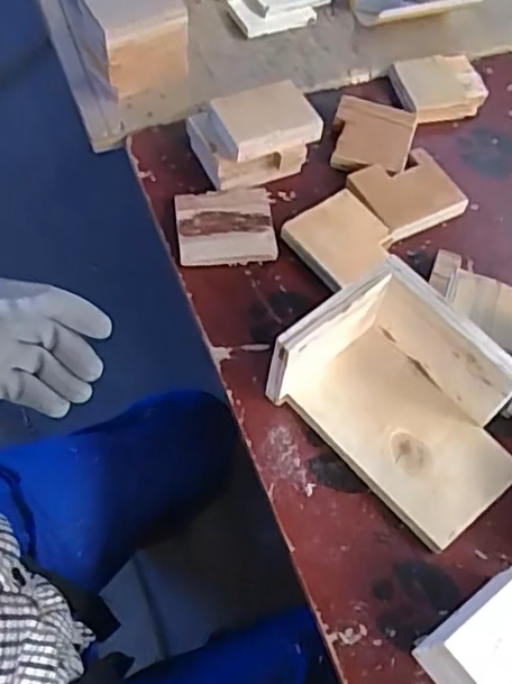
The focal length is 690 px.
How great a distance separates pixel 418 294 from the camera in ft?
1.779

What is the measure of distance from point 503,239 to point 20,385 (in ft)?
1.514

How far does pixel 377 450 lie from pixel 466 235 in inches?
10.00

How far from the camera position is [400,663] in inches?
19.23

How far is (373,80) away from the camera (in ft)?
2.593

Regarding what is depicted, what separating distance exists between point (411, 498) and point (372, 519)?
3.5 cm

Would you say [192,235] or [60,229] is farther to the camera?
[60,229]

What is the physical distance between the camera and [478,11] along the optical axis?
820mm

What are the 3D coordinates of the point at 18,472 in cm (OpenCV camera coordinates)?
(-22.7, 12.4, 65.0)

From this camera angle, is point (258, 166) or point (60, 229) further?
point (60, 229)

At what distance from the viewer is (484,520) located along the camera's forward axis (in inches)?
21.29

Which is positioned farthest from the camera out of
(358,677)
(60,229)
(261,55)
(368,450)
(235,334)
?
(60,229)

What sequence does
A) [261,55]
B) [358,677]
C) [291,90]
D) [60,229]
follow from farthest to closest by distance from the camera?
[60,229]
[261,55]
[291,90]
[358,677]

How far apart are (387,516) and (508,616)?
0.416ft

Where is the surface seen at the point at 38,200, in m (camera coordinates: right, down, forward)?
(-0.413, -0.267, 1.339)

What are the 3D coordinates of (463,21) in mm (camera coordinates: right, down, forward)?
(232, -357, 818)

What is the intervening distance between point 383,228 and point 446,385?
16.8 centimetres

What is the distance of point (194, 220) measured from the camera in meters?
0.654

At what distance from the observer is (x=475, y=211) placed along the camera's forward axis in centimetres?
70.1

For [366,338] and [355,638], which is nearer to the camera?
[355,638]

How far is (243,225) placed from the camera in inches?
25.87

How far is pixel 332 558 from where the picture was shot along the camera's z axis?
0.526 m

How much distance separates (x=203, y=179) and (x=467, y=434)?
346 mm
